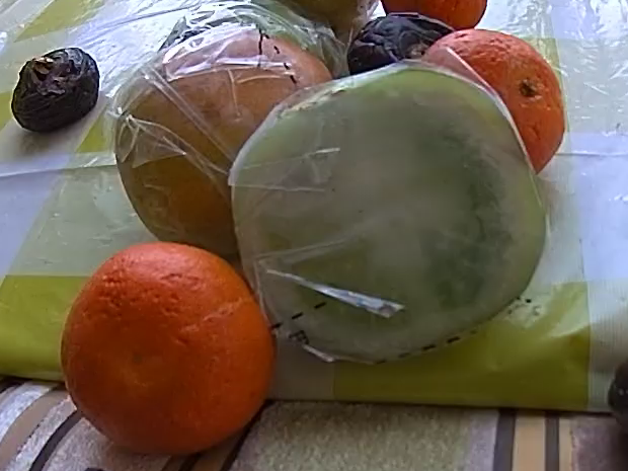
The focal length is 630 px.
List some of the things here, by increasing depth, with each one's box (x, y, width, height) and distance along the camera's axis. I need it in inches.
- orange fruit: [61, 242, 213, 213]; 4.3 in
- plastic-wrapped green melon: [230, 63, 316, 299]; 4.7 in
- plastic-wrapped yellow fruit: [115, 26, 215, 233]; 5.4 in
- orange fruit: [423, 29, 142, 143]; 5.5 in
- dark dried mangosteen: [346, 12, 107, 62]; 6.5 in
- dark dried mangosteen: [11, 48, 88, 85]; 8.2 in

